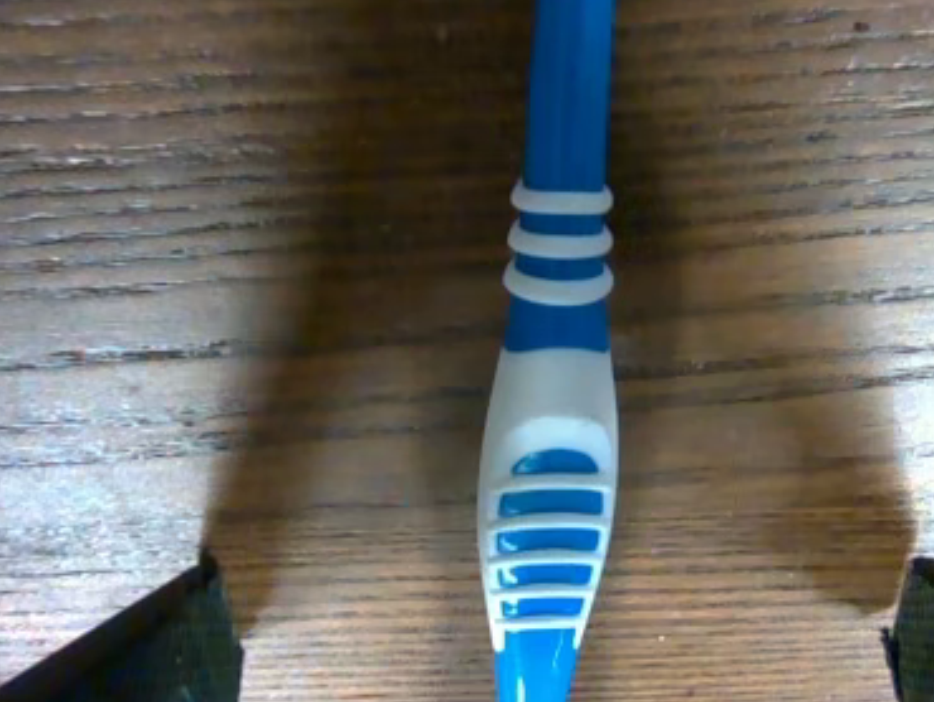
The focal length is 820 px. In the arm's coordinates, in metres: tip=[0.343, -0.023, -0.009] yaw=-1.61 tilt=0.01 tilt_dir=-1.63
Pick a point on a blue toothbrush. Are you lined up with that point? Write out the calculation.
Blue toothbrush: pixel (546, 506)
Going straight down, the gripper lands at: (563, 607)
Error right in the image ≈ -0.001 m
Error up in the image ≈ 0.024 m
Image right, in the arm's axes = (cos(yaw), sin(yaw)) = (cos(-1.61), sin(-1.61)) = (-0.039, -0.999)
Image up, in the arm's axes = (-sin(yaw), cos(yaw)) = (0.999, -0.039)
Move = error right · image right + error up · image up = -0.001 · (-0.039, -0.999) + 0.024 · (0.999, -0.039) = (0.024, 0.000) m
Goal = tip + move = (0.343, -0.023) + (0.024, 0.000) = (0.367, -0.023) m
Distance to move = √(0.024² + 0.000²) = 0.024 m
Lined up (within 0.02 m)? 0.024 ≥ 0.02, so no
